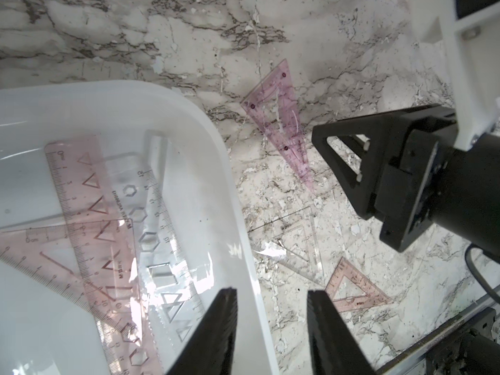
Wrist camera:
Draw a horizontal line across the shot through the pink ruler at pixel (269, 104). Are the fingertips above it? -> No.
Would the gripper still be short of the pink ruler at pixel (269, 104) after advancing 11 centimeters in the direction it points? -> Yes.
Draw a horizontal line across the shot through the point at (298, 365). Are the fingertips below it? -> No.
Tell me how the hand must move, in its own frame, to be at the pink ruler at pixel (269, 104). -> 0.1 centimeters left, then 3.1 centimeters up, then 17.2 centimeters forward.
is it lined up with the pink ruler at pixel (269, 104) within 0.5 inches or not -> No.
